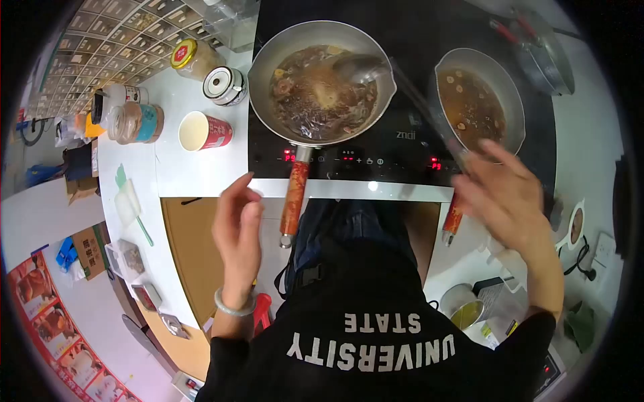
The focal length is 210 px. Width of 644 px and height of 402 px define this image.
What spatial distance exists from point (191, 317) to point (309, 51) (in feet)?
3.240

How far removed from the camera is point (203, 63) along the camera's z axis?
1.106 ft

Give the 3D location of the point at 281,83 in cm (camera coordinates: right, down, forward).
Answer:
(-6.5, -23.3, 32.8)

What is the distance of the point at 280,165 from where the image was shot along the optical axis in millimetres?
390

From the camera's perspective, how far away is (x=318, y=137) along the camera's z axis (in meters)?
0.347

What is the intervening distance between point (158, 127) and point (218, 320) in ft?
1.901

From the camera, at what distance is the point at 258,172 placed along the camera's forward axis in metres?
0.400

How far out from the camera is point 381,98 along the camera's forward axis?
0.312m

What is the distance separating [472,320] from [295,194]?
66.7 cm

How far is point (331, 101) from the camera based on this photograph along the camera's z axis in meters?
0.329

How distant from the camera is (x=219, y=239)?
0.224 meters

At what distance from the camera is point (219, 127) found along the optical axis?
0.389 meters

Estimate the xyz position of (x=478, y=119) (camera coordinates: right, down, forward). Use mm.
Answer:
(333, -182, 293)

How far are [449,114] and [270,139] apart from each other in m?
0.357

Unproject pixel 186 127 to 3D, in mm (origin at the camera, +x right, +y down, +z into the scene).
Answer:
(-272, -169, 344)

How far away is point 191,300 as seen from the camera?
680 millimetres
